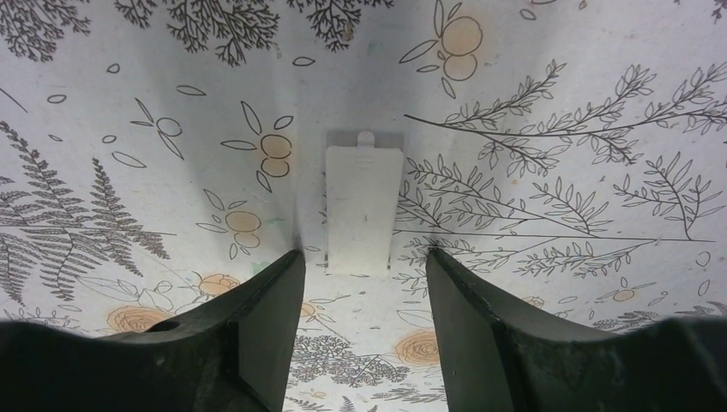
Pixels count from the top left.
Along the approach vector, what's the offset from the TCP to the thin white plastic strip located at [364, 166]? Tell me briefly. About 0.6 centimetres, forward only.
